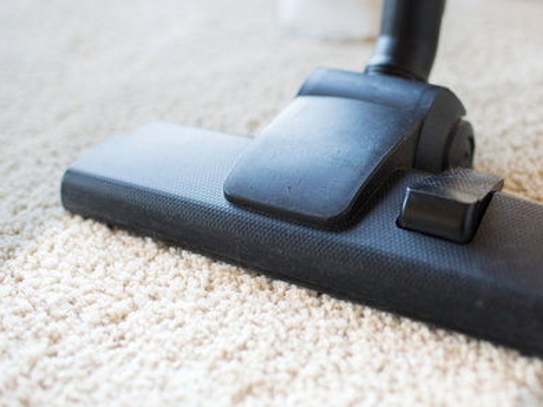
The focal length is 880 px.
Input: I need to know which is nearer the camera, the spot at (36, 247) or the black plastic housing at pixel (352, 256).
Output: black plastic housing at pixel (352, 256)
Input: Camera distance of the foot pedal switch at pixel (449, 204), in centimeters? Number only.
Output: 41.6
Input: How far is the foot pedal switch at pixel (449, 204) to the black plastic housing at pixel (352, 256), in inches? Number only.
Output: 2.1
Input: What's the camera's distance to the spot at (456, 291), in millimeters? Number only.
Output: 404
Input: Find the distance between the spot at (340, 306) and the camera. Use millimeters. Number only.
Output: 443
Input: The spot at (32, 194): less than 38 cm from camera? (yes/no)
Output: No
